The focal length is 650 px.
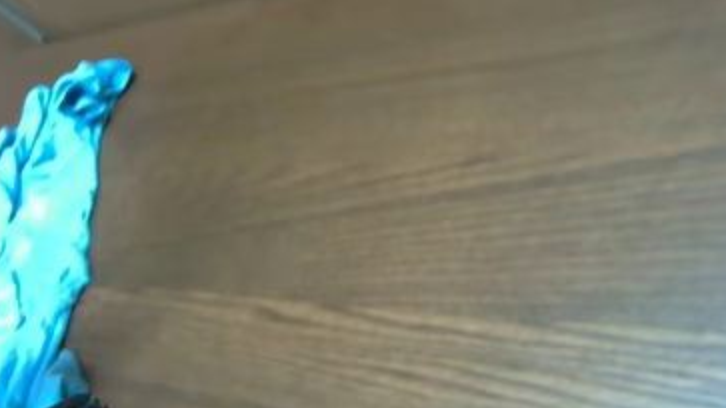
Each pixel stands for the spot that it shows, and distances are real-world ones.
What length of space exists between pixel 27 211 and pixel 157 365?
1.027 ft

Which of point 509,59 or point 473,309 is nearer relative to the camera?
point 473,309

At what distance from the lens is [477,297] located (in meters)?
0.39

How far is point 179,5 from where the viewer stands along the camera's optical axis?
2.716 feet

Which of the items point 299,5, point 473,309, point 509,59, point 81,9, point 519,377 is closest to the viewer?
point 519,377

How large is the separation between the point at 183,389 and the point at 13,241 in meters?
0.33

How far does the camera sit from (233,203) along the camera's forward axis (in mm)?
560

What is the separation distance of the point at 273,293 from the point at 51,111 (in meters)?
0.44

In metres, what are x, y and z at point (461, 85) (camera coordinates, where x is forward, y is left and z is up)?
(0.502, -0.077, 0.093)

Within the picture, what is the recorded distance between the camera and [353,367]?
0.41 metres

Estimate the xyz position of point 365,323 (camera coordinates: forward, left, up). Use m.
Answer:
(0.424, -0.002, -0.077)

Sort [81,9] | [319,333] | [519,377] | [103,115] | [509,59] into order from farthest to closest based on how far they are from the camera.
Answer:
[81,9] > [103,115] > [509,59] > [319,333] > [519,377]

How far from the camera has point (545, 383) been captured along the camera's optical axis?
34.3cm

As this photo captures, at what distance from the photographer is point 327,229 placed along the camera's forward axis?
0.49 meters

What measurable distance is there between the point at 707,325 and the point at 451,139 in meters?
0.22

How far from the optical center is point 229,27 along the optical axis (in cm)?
74.2

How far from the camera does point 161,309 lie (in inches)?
20.88

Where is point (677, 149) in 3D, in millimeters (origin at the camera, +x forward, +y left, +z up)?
(378, -191, 33)

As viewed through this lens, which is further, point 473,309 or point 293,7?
point 293,7

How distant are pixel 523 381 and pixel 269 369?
17.7 centimetres

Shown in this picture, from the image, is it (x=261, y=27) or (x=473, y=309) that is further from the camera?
(x=261, y=27)

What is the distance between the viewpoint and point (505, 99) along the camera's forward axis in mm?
471

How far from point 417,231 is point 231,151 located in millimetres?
235
